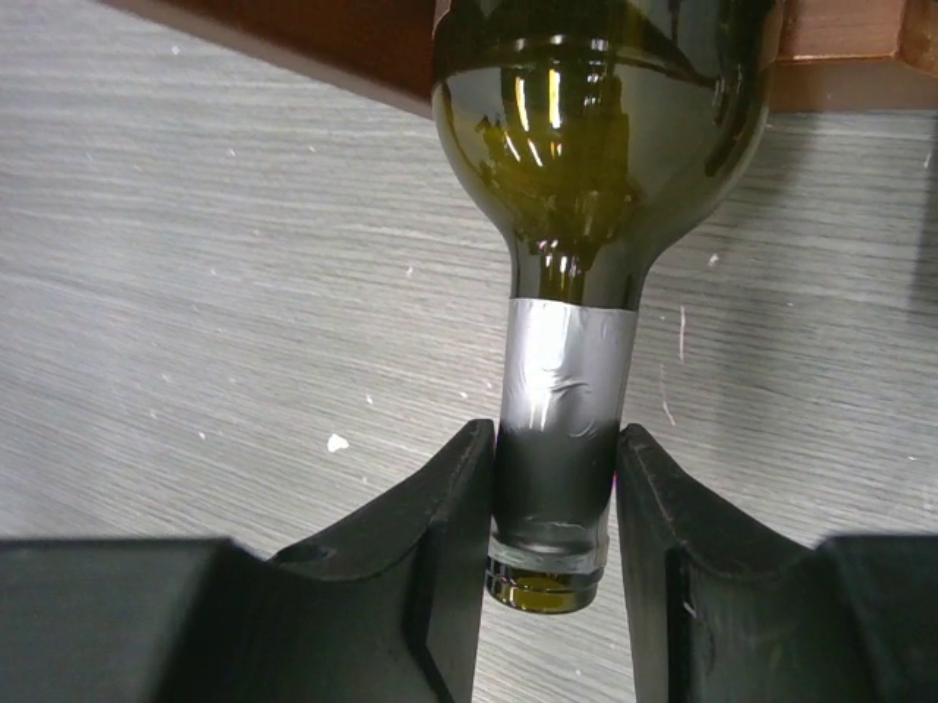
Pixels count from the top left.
In the left-right direction, the wine bottle at (601, 110) is displaced from the claw by 0.9 cm right.
For the fingertips to be even with the wine bottle at (601, 110), the arm must advance 2.0 cm.
